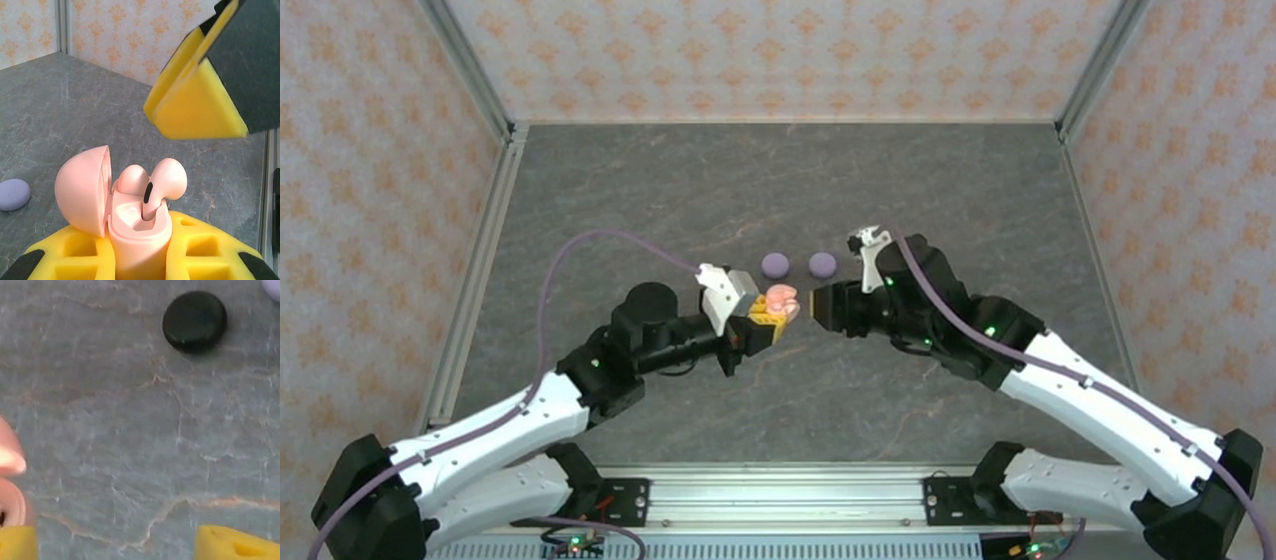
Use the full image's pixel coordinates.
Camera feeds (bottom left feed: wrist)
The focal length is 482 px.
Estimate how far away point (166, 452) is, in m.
0.347
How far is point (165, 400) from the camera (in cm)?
36.3
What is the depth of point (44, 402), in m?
0.417
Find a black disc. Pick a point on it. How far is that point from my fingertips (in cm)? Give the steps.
Where the fingertips would meet: pixel (116, 546), depth ≈ 9.3 cm
Black disc: pixel (194, 321), depth ≈ 35.2 cm
Forward = object depth - fingertip depth = 35.2 - 9.3 = 25.9 cm
Right of the fingertips ≈ 5.9 cm
Down from the fingertips ≈ -6.8 cm
Straight-line distance = √(forward² + right² + down²) = √(25.9² + 5.9² + (-6.8)²) = 27.4 cm
